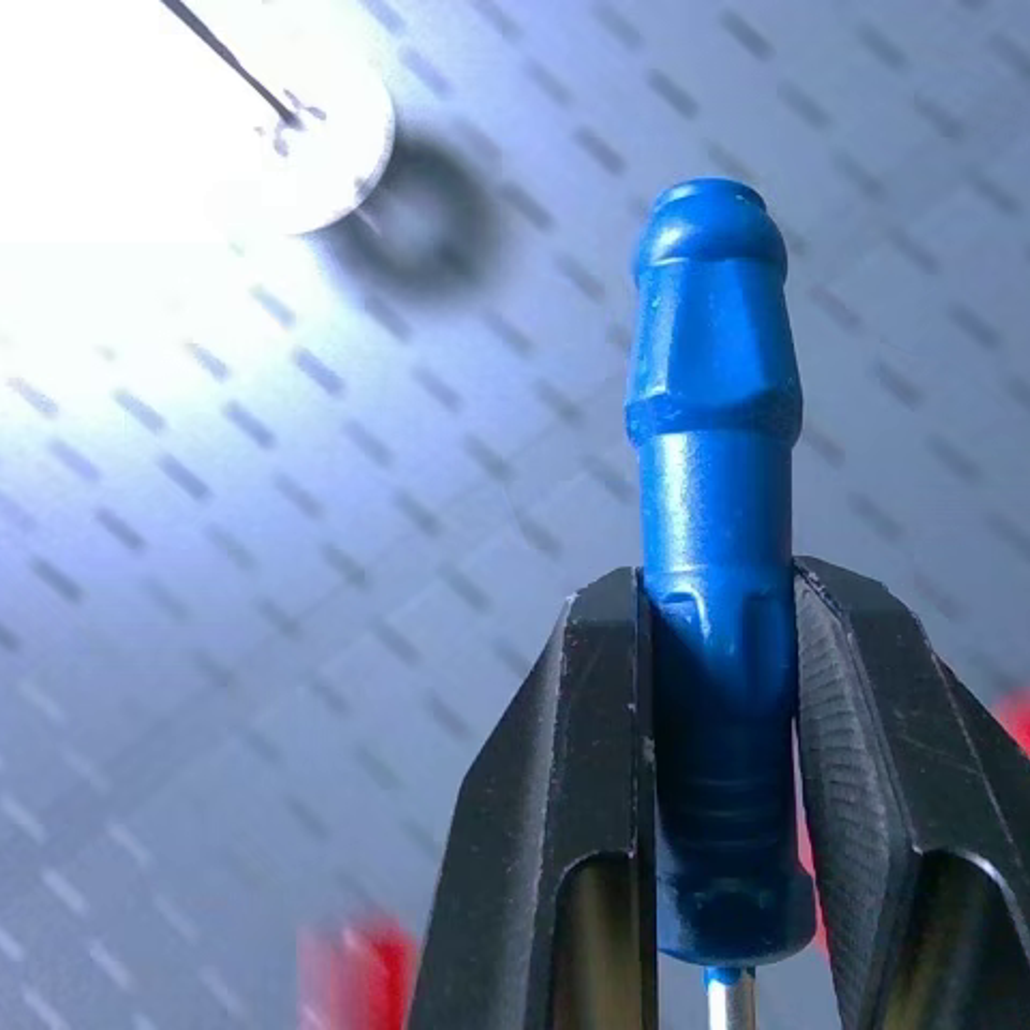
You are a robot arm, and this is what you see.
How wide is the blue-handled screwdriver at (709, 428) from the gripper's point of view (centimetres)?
Approximately 1.7 centimetres.

